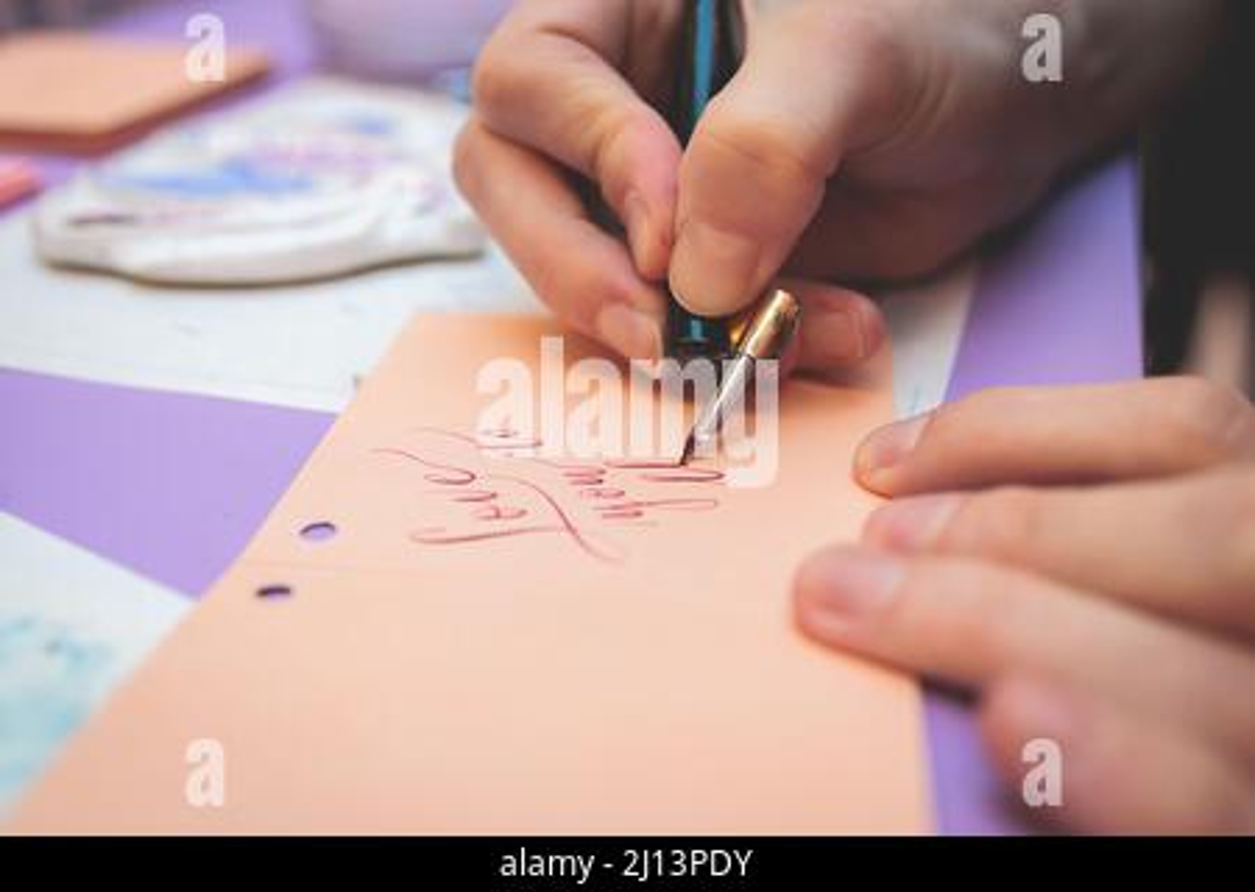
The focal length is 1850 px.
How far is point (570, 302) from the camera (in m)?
0.432
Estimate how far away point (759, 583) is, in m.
0.347
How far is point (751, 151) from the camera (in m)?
0.381
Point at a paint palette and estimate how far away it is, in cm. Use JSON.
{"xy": [274, 193], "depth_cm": 51.3}
